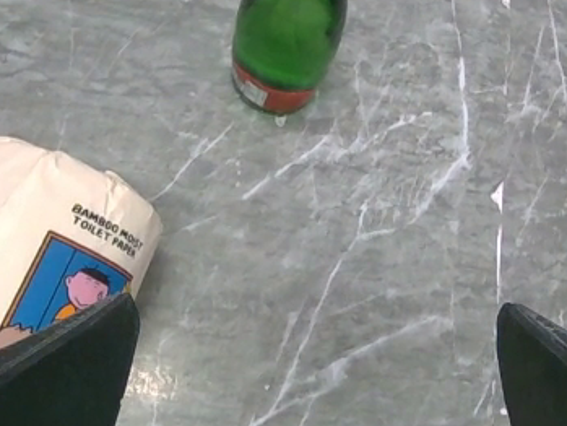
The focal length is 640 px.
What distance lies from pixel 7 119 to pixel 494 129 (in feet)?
1.16

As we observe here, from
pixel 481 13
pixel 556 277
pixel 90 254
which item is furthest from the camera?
pixel 481 13

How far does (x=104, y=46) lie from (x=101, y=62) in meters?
0.01

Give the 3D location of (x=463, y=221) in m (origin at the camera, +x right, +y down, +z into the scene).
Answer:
(0.135, 0.007, 0.466)

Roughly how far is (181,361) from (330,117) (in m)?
0.21

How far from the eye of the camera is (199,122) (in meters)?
0.45

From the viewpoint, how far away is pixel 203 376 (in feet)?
1.27

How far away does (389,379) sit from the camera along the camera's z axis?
0.41m

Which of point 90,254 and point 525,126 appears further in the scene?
point 525,126

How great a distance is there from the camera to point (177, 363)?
0.39 metres

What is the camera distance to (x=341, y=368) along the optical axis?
0.41m

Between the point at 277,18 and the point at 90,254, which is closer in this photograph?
the point at 90,254

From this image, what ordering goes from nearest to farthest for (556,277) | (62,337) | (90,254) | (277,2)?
(62,337), (90,254), (277,2), (556,277)

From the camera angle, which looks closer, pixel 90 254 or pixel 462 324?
pixel 90 254

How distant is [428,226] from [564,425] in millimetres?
365

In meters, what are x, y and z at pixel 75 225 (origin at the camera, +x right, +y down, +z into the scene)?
(-0.096, 0.006, 0.303)

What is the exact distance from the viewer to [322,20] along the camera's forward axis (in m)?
0.38

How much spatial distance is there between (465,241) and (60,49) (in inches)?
12.35

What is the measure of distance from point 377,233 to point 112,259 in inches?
7.89

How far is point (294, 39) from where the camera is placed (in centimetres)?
38.8

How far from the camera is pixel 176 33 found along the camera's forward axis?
474 millimetres

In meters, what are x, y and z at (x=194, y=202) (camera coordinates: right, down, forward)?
(-0.058, -0.007, 0.429)

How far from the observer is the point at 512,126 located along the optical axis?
50.8cm
